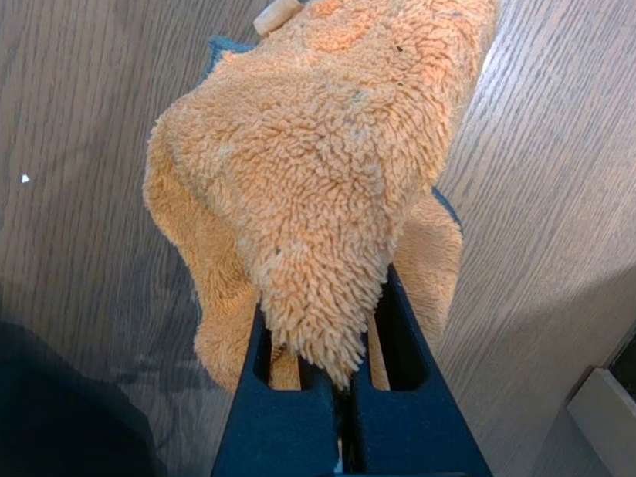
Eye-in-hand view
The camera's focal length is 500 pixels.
| pixel column 568, row 439 z-depth | 53.4 centimetres |
| camera depth of pixel column 44, row 381 | 48.4 centimetres |
| line length pixel column 540, row 201 to pixel column 44, row 381 | 50.0 centimetres |
